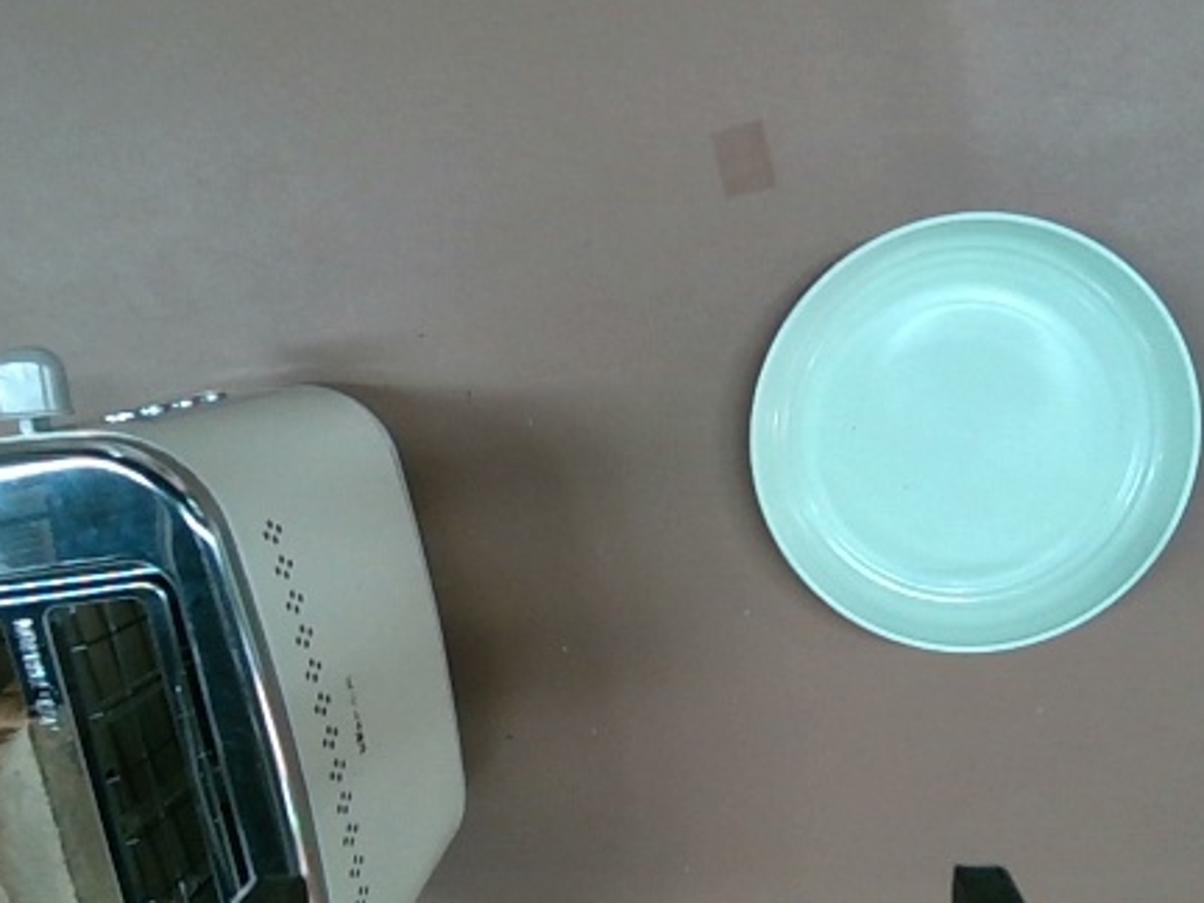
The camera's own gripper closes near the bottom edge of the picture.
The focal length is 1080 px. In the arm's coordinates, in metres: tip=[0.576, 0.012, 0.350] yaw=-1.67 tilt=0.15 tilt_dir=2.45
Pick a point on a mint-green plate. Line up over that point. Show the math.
Mint-green plate: at (974, 419)
Spot straight below the gripper: (748, 458)
Offset right in the picture ≈ 0.104 m
Offset up in the picture ≈ 0.019 m
Picture right, in the arm's axes = (cos(yaw), sin(yaw)) = (cos(-1.67), sin(-1.67)) = (-0.099, -0.995)
Picture up, in the arm's axes = (-sin(yaw), cos(yaw)) = (0.995, -0.099)
Move = offset right · picture right + offset up · picture up = 0.104 · (-0.099, -0.995) + 0.019 · (0.995, -0.099) = (0.009, -0.105) m
Goal = tip + move = (0.576, 0.012) + (0.009, -0.105) = (0.585, -0.093) m
Distance to move = √(0.009² + (-0.105)²) = 0.105 m
Lined up before the move (within 0.02 m)? 0.105 ≥ 0.02, so no
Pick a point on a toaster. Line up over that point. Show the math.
Toaster: at (182, 583)
Spot straight below the gripper: (748, 458)
Offset right in the picture ≈ -0.176 m
Offset up in the picture ≈ -0.005 m
Picture right, in the arm's axes = (cos(yaw), sin(yaw)) = (cos(-1.67), sin(-1.67)) = (-0.099, -0.995)
Picture up, in the arm's axes = (-sin(yaw), cos(yaw)) = (0.995, -0.099)
Move = offset right · picture right + offset up · picture up = -0.176 · (-0.099, -0.995) + (-0.005) · (0.995, -0.099) = (0.012, 0.176) m
Goal = tip + move = (0.576, 0.012) + (0.012, 0.176) = (0.588, 0.188) m
Distance to move = √(0.012² + 0.176²) = 0.176 m
Lined up before the move (within 0.02 m)? 0.176 ≥ 0.02, so no
